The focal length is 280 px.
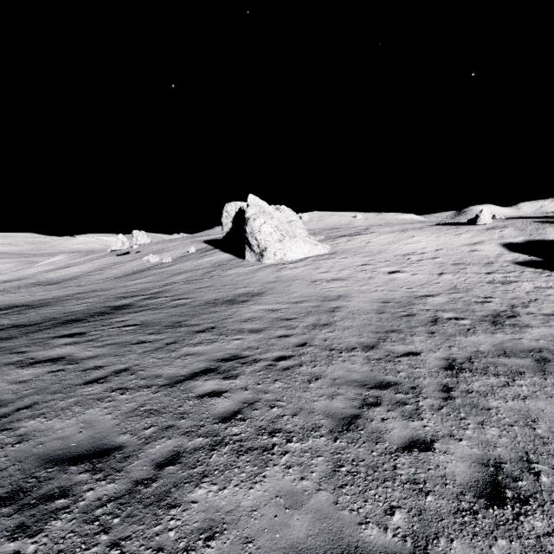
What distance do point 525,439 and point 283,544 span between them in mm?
4400

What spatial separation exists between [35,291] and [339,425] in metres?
46.7

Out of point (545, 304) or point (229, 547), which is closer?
point (229, 547)

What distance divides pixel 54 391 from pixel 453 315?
13822 mm

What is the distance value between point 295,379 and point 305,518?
11.5 feet

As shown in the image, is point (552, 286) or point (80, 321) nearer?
point (80, 321)

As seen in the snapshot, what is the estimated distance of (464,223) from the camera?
34.2m

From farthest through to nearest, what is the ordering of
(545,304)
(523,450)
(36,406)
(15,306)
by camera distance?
1. (15,306)
2. (545,304)
3. (36,406)
4. (523,450)

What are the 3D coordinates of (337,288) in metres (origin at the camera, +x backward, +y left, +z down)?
(-16.92, -3.68, 0.71)

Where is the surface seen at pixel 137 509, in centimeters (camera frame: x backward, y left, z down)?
(-343, 173, 288)

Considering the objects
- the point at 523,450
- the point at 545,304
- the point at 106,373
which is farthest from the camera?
the point at 545,304

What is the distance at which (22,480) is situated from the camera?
3.97 m

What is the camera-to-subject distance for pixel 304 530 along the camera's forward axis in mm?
3158

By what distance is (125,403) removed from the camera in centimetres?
594

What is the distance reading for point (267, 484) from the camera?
3777mm

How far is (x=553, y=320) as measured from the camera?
11.0 m

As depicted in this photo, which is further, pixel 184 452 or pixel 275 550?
pixel 184 452

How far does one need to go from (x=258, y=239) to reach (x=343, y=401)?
77.6 feet

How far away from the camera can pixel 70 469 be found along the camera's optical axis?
4145mm

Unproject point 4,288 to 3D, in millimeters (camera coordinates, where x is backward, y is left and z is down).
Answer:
(-44594, 43827, 1881)

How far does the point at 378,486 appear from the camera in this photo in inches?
147

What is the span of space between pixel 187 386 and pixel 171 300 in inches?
443

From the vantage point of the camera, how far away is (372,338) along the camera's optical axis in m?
9.59
